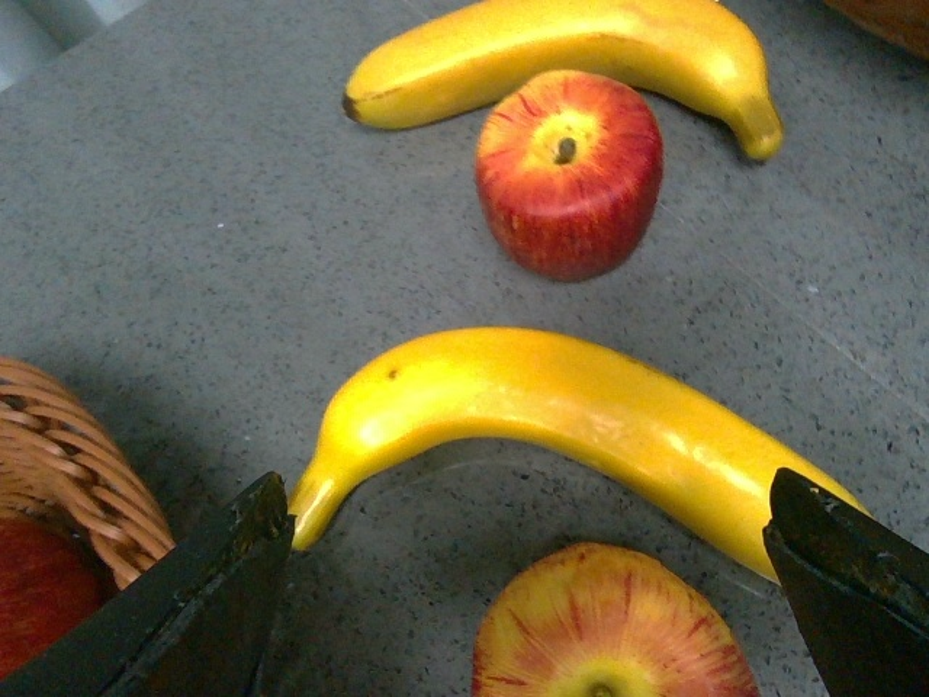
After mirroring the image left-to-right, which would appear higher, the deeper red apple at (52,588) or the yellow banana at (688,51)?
the yellow banana
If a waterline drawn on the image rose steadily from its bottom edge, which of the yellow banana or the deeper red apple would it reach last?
the yellow banana
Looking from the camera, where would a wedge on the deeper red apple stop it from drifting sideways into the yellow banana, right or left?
right
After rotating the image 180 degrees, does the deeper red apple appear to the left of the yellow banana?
no
